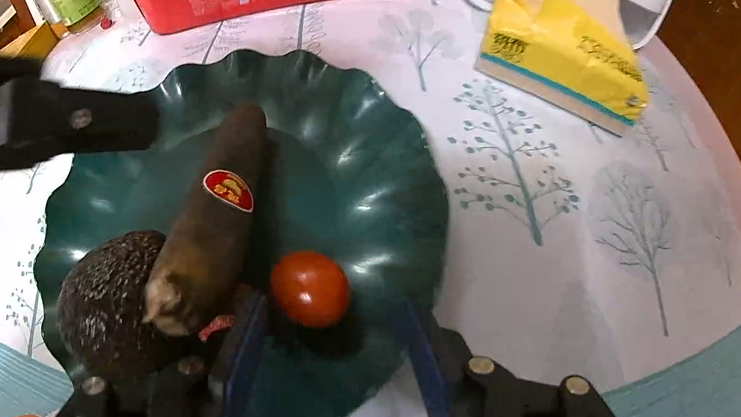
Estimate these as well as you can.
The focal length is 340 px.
If the dark green scalloped plate located at column 389, row 140 were picked up and set down at the dark avocado, it would have traveled across the image to the left.
To place the dark overripe banana at the dark green scalloped plate located at column 389, row 140, the robot would have to move it horizontally to the right in the image.
Along the image's vertical axis, the dark green scalloped plate located at column 389, row 140 is displaced from the red tomato located at column 309, row 288 in this direction: up.
The way the dark green scalloped plate located at column 389, row 140 must go, vertically in the frame, to land at the dark overripe banana is down.
The dark avocado, compared to the red tomato located at column 309, row 288, appears on the left side in the image.
In distance from the camera, the dark avocado compared with the dark green scalloped plate located at column 389, row 140 is closer.
